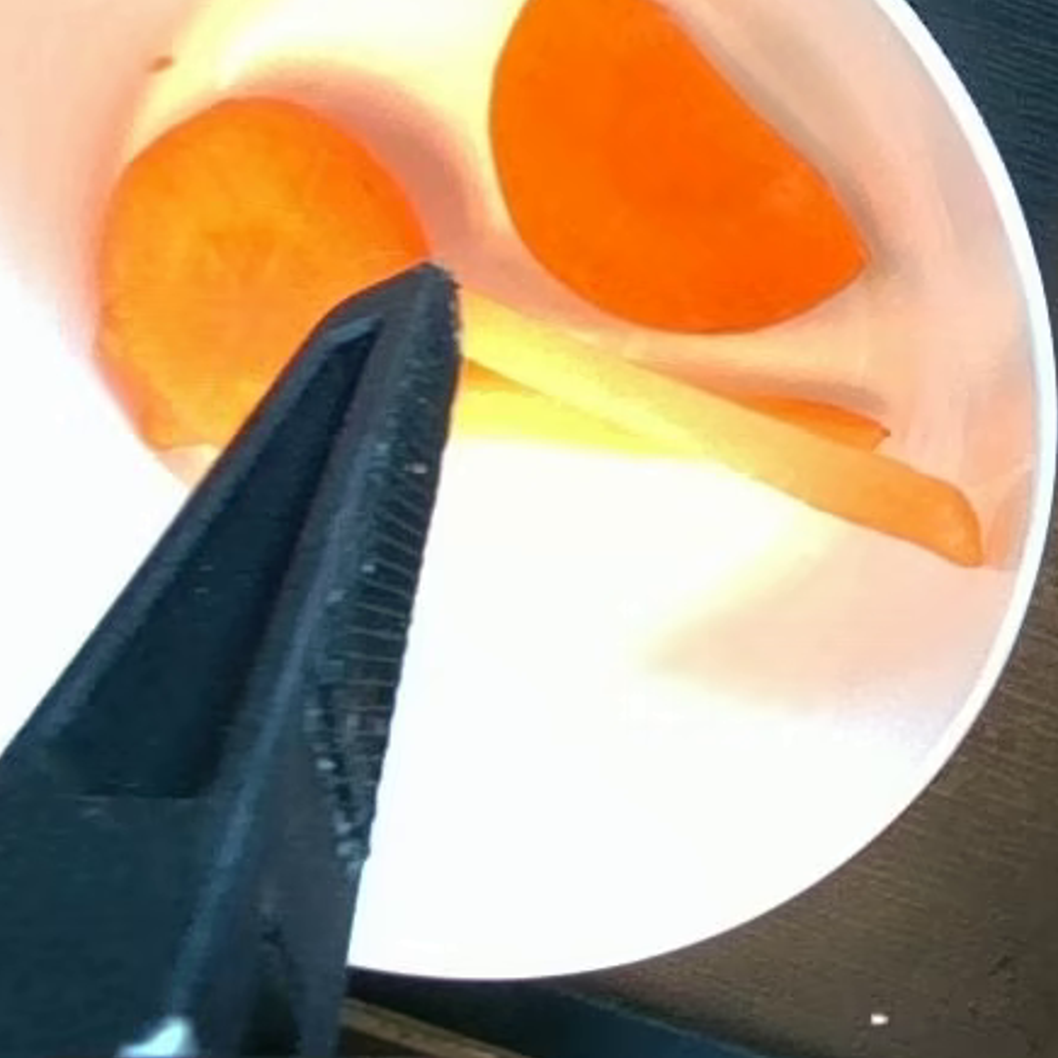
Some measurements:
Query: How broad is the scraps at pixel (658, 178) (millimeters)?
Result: roughly 31mm
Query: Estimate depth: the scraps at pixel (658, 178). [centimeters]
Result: Maybe 17.9cm.
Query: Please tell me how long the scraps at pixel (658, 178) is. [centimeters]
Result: 4.4cm or so.
